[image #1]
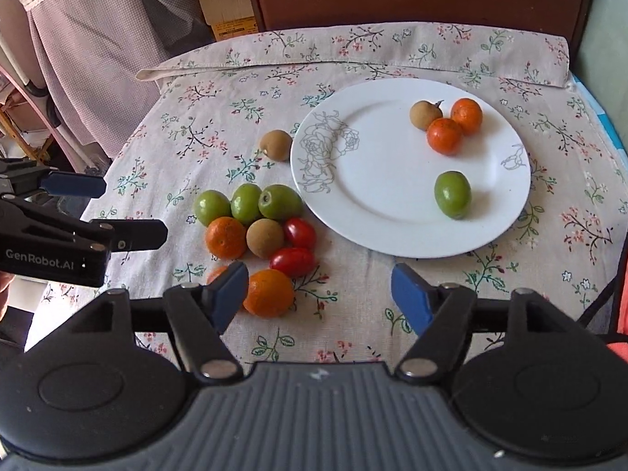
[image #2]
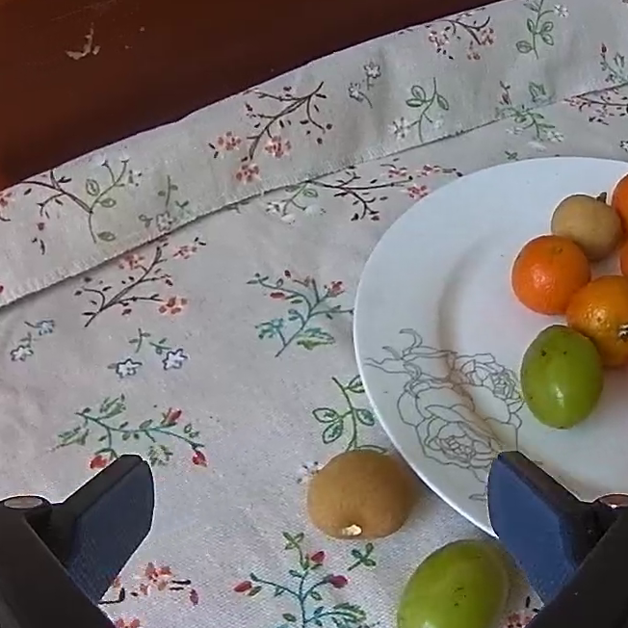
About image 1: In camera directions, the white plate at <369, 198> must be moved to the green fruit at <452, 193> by 5.5 centimetres right, 0.3 centimetres up and 3.5 centimetres back.
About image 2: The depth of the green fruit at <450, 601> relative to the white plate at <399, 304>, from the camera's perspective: closer.
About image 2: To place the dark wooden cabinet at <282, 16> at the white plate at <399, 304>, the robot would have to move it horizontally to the right in the image.
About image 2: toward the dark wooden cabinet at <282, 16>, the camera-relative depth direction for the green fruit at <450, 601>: farther
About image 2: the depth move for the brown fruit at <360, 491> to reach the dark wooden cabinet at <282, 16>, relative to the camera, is farther
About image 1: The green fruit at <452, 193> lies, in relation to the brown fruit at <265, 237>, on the right side of it in the image.
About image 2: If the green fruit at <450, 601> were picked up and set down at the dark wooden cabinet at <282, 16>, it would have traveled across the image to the left.
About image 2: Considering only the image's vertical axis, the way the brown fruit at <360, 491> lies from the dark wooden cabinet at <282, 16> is down.
